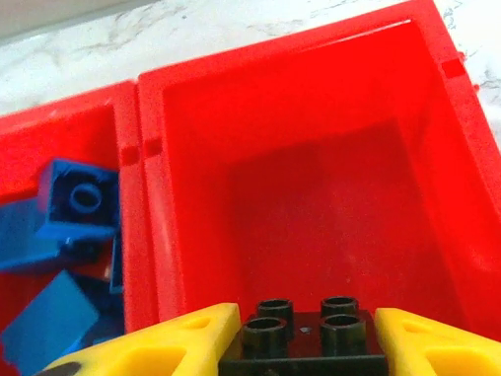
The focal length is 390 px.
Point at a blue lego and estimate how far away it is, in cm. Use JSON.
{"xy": [79, 193], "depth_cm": 17.9}
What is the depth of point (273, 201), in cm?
20.8
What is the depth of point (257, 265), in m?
0.198
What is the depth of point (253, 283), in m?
0.195
